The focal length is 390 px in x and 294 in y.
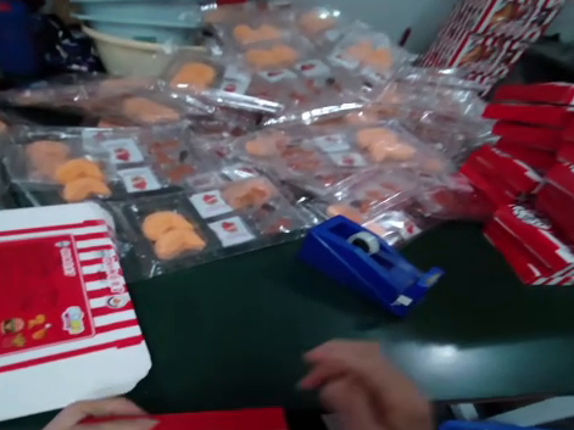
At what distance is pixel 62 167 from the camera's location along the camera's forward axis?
49.1 cm

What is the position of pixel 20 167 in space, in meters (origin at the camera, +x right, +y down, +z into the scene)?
(-0.335, -0.077, 0.492)

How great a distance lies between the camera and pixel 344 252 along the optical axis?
16.23 inches

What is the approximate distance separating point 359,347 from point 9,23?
0.931 metres

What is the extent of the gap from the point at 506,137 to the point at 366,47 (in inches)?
13.92

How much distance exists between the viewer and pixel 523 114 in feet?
1.673

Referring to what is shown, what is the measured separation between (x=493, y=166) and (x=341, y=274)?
1.135ft

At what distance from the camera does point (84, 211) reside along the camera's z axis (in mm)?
443

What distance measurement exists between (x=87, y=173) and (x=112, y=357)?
31.2cm

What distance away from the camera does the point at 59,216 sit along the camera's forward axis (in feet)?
1.408

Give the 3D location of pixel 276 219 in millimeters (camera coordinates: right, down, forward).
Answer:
(-14, 11, 493)

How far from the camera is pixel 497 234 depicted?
55.7cm

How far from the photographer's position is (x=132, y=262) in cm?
40.3

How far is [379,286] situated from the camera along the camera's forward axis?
0.405 metres

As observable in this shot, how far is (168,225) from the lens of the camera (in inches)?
17.72

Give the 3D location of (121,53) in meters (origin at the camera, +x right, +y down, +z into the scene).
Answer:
(-0.319, -0.405, 0.795)
